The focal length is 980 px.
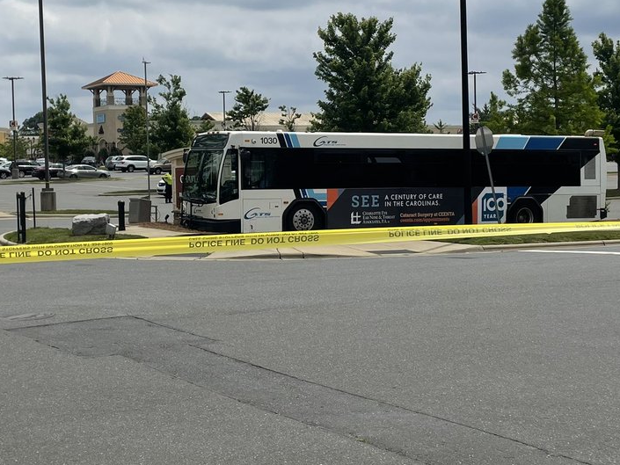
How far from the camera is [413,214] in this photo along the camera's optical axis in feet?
86.6

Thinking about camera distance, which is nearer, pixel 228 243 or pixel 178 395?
pixel 178 395

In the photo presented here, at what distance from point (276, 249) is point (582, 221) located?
11598 millimetres

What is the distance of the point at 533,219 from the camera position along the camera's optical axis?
2801cm

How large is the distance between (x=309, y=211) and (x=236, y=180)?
7.31 feet

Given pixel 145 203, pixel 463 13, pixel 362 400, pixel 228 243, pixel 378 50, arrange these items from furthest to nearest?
pixel 378 50, pixel 145 203, pixel 463 13, pixel 228 243, pixel 362 400

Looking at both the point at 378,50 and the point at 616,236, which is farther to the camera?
the point at 378,50

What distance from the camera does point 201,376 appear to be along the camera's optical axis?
8305 mm

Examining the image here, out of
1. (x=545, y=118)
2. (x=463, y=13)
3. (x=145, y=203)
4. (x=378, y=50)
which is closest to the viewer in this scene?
(x=463, y=13)

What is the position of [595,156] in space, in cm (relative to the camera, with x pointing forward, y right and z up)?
(2864, 828, 220)

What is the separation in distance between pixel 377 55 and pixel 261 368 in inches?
1807

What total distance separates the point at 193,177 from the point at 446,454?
1964 cm

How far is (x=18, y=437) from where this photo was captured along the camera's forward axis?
650cm

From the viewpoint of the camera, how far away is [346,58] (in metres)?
53.1

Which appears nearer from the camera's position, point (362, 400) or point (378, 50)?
point (362, 400)

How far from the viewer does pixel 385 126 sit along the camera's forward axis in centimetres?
5216

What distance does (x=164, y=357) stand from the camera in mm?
9107

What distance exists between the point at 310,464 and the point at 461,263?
12.3 metres

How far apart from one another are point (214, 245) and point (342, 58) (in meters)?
34.2

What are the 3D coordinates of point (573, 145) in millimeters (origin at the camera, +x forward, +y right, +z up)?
(28156, 7523, 2494)

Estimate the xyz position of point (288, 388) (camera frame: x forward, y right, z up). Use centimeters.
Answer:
(791, -17, -125)

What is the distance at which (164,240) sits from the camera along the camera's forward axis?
20.3 m

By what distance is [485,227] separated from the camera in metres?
24.3
